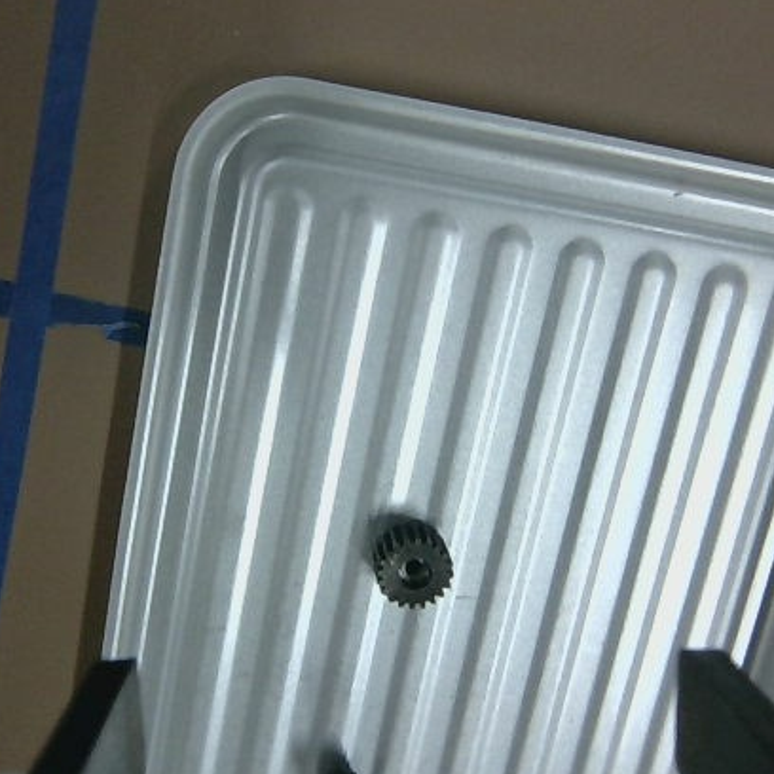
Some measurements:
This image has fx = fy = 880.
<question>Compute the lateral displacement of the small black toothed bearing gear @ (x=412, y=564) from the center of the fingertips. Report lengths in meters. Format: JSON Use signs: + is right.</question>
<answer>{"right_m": 0.009}</answer>
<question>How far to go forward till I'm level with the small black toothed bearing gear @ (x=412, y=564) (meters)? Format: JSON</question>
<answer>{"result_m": 0.086}</answer>
